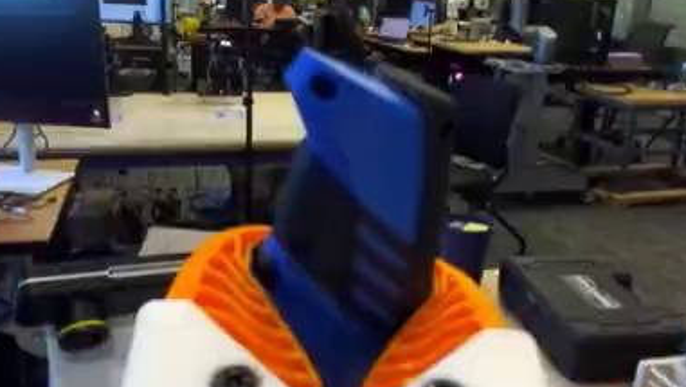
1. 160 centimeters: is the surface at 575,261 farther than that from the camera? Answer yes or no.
No
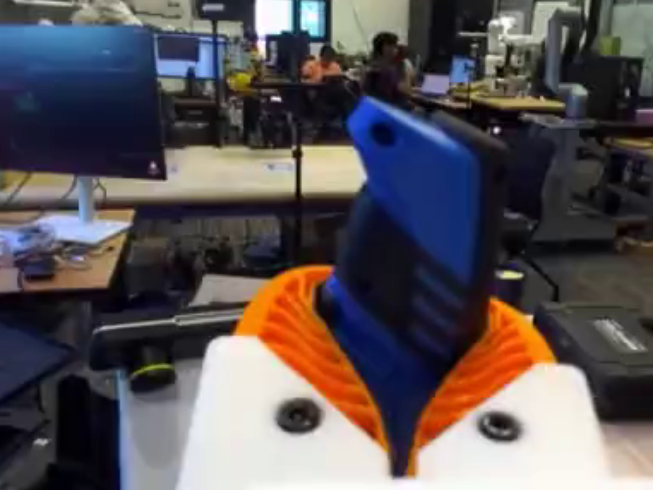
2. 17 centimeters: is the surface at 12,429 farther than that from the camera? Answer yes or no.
Yes
